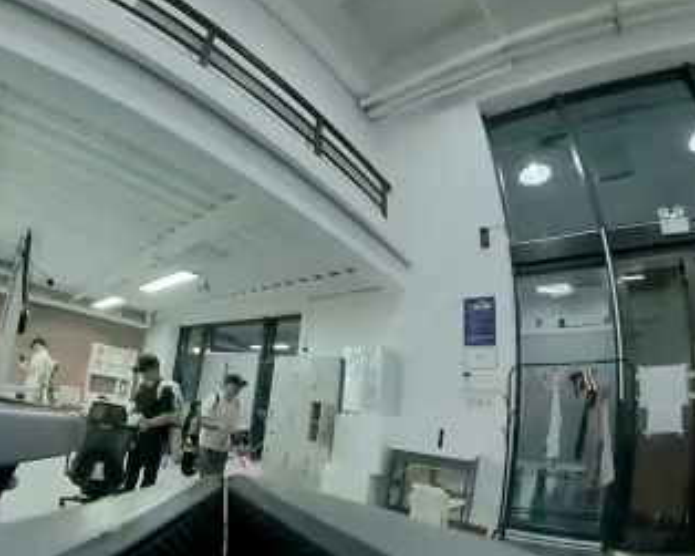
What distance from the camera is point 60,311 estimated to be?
13.318ft

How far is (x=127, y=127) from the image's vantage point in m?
1.424

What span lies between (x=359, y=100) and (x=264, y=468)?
178.24 inches

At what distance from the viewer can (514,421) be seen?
275.5cm

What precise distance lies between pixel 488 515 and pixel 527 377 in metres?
1.185

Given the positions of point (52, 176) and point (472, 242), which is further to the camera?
point (472, 242)

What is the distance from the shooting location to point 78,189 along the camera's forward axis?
2119mm

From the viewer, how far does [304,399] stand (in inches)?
129.32

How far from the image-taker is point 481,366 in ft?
9.715

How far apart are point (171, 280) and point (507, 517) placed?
396.6 cm

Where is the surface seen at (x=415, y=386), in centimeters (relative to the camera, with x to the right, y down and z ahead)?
(67.0, 100.6, 318.7)

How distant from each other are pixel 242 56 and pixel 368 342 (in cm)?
290.2

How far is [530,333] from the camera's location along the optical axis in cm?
307.8

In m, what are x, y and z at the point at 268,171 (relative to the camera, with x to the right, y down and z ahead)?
(-0.464, -0.676, 2.040)

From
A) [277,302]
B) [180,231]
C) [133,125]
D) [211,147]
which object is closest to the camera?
[133,125]

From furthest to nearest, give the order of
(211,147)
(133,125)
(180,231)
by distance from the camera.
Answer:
1. (180,231)
2. (211,147)
3. (133,125)

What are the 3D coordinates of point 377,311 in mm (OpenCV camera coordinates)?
(323, 349, 3675)

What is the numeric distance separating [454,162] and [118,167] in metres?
3.337

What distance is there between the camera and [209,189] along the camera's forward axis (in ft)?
7.712

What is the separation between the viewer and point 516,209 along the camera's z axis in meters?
3.513

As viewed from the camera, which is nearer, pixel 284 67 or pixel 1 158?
pixel 1 158

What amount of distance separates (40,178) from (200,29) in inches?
67.91

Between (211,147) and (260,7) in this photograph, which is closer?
(211,147)
